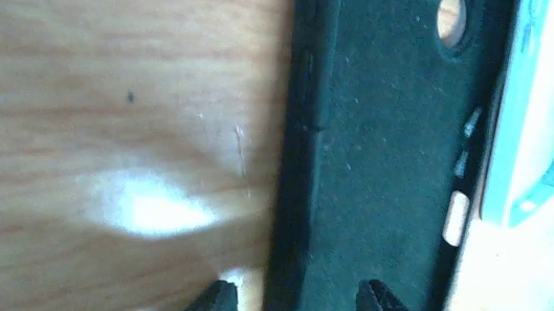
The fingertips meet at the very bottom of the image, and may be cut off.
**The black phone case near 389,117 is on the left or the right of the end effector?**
right

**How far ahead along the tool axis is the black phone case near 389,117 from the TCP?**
around 3 centimeters

